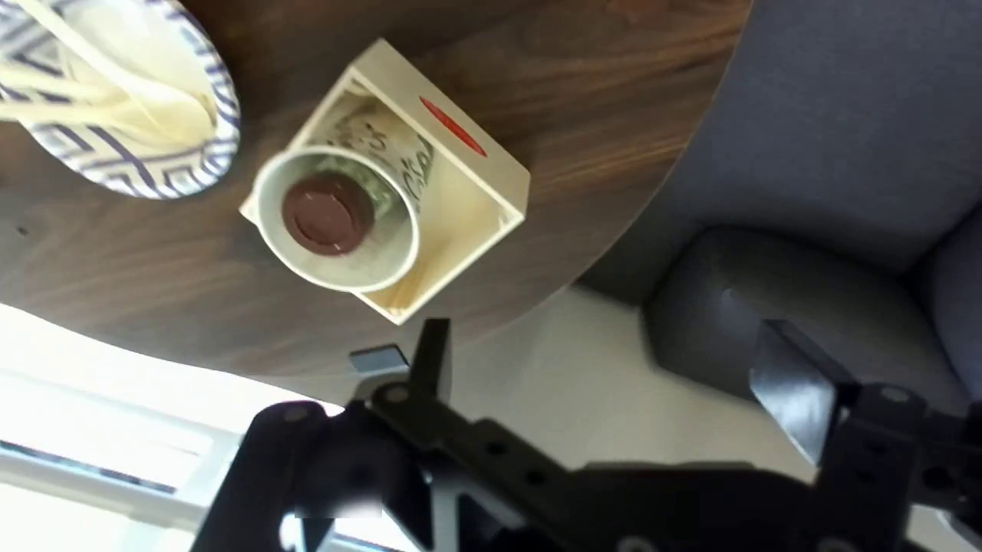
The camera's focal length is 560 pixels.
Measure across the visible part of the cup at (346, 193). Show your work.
Real size ≈ 8.4 cm
Edges: (298, 145), (414, 261)
Size in pixels = √((414 - 298)² + (261 - 145)²) = 164 px
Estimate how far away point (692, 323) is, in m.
1.10
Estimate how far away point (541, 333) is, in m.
1.18
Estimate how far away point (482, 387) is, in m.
1.08
